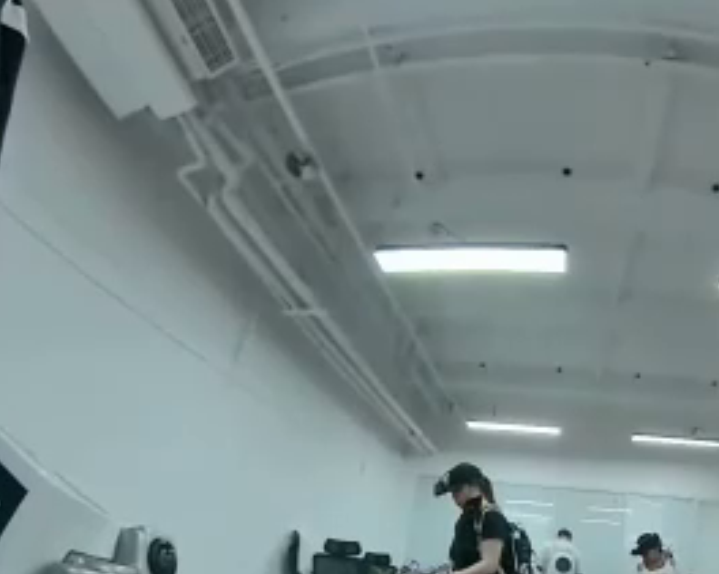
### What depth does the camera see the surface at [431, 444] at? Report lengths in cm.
564.4 cm

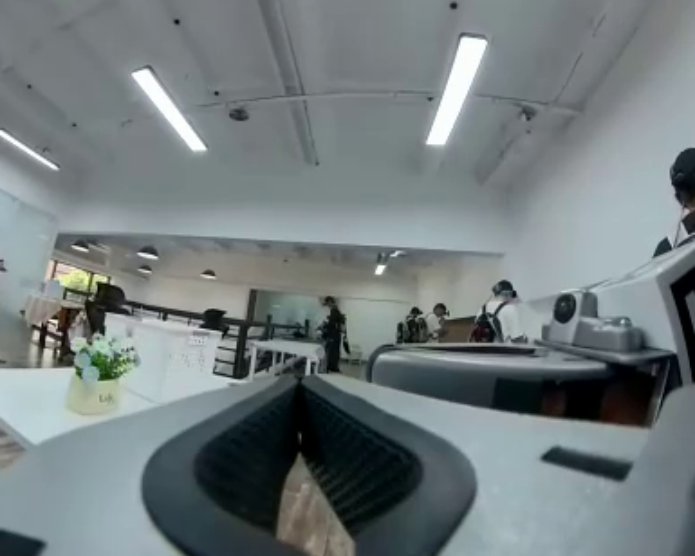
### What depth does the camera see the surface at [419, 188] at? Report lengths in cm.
386.7 cm

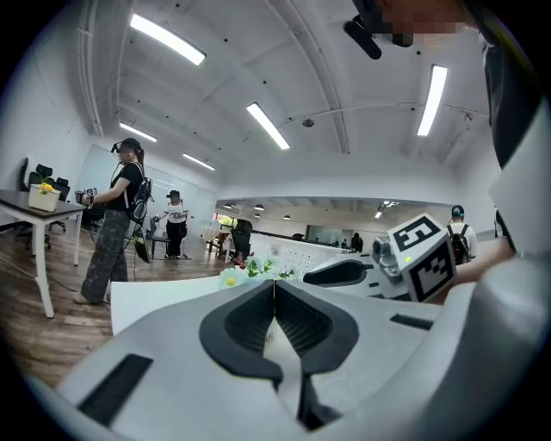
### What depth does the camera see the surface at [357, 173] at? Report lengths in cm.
288.4 cm

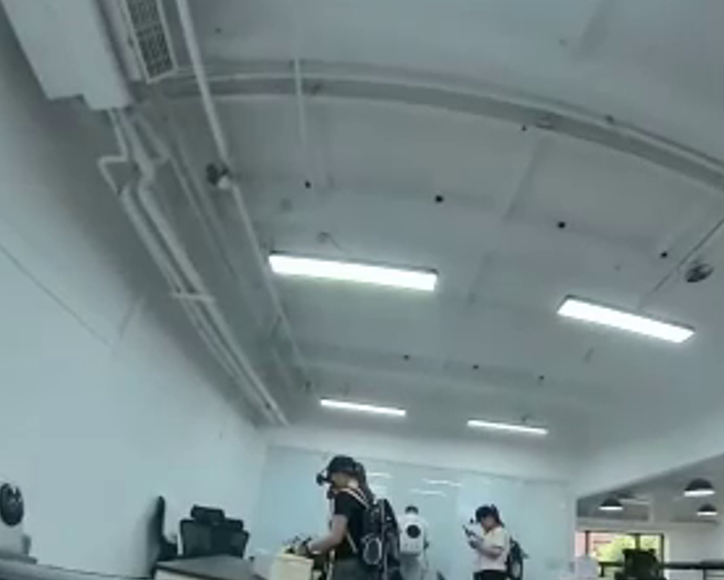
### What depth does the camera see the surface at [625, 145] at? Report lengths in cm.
230.5 cm

